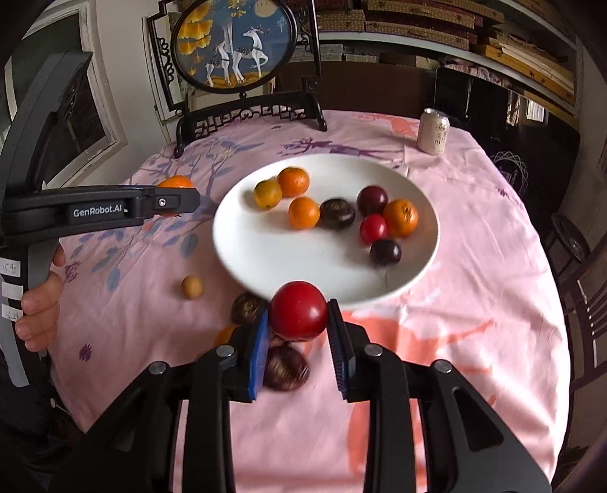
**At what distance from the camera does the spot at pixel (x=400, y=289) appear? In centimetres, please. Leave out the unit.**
17.3

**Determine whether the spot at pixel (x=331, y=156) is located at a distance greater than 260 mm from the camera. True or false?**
True.

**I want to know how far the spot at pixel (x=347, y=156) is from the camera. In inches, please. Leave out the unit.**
13.0

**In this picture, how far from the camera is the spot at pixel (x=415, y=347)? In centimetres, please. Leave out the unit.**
16.9

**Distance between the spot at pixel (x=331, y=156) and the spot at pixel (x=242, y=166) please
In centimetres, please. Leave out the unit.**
16.6

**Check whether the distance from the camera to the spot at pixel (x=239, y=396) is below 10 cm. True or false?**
True.

